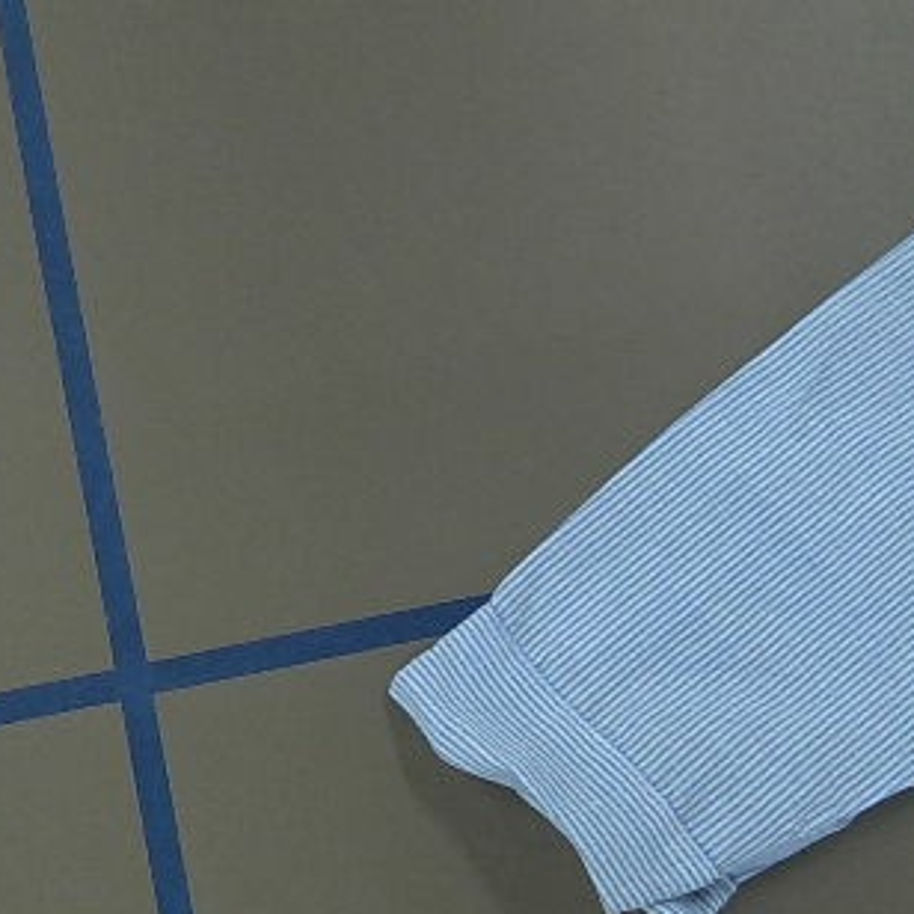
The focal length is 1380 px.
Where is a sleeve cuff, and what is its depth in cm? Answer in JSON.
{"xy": [580, 790], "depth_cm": 39.9}
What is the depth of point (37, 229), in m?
0.440
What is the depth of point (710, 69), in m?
0.454
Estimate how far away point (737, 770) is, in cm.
40.6
